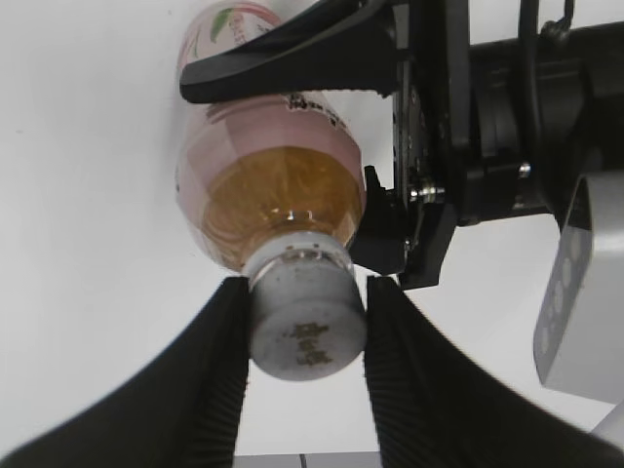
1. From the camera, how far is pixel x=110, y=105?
Approximately 28.8 cm.
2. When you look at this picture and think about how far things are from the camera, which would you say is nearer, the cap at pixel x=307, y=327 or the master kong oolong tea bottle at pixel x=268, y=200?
The cap.
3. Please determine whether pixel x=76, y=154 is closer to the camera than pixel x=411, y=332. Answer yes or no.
No.
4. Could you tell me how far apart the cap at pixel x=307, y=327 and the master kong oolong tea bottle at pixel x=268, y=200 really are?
Approximately 4.0 cm.
